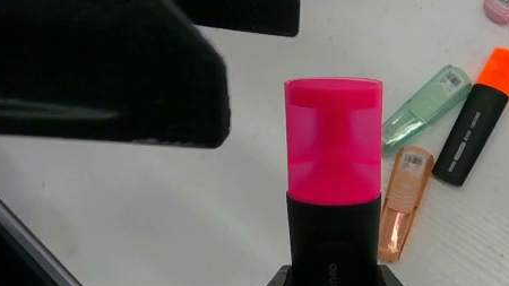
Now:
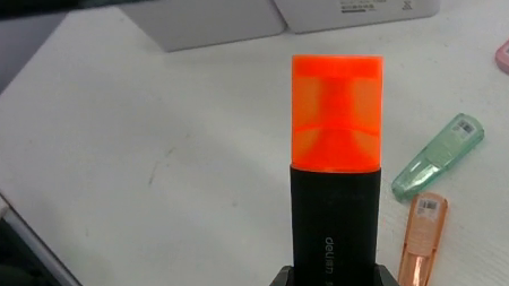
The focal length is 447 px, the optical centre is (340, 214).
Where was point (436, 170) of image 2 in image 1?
[420, 123]
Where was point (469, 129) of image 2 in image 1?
[457, 82]
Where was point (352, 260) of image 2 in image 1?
moved
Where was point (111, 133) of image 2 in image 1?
hidden
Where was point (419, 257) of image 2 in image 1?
[399, 213]
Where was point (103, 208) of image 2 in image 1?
[60, 158]
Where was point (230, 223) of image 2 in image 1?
[199, 175]
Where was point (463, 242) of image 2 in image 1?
[443, 198]
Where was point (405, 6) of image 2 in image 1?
out of view
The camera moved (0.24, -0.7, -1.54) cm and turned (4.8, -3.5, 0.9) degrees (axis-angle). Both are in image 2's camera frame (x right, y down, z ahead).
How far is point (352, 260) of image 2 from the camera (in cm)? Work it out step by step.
Match in image 1: it moved, so can't triangulate
Depth ≈ 13.4 cm
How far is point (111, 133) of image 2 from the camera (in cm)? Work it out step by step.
Match in image 1: hidden, so can't triangulate
Depth ≈ 45.6 cm
